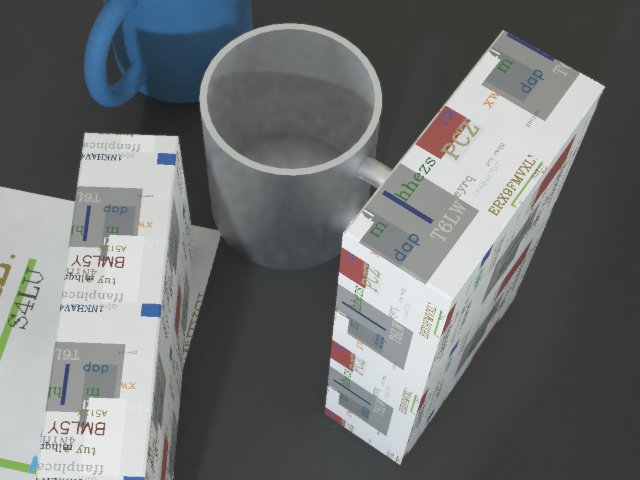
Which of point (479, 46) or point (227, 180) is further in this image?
point (479, 46)

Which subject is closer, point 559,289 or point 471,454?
point 471,454

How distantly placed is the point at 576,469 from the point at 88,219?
0.771 feet

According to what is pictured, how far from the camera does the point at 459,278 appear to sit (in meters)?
0.353

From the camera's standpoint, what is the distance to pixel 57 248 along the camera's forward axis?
21.50 inches

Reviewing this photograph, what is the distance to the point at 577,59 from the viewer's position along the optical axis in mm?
606

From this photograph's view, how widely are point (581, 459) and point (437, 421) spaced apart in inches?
2.54

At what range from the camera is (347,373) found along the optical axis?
0.455m

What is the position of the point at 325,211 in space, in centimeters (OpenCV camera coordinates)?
(0.2, -1.2, 50.1)

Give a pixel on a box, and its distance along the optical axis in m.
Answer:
(450,240), 0.359 m

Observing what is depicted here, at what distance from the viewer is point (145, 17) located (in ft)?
1.732

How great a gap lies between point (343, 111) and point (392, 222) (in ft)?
0.615

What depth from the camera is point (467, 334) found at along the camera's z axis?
44.5 cm

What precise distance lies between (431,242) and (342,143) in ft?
0.696

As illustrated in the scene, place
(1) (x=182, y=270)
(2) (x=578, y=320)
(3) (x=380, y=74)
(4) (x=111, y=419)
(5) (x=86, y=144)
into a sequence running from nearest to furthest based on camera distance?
(4) (x=111, y=419) < (5) (x=86, y=144) < (1) (x=182, y=270) < (2) (x=578, y=320) < (3) (x=380, y=74)

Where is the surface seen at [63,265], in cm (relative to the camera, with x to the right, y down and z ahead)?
(-12.0, 1.2, 54.2)

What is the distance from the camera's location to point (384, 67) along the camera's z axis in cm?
60.0

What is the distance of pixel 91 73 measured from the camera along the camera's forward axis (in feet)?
1.698
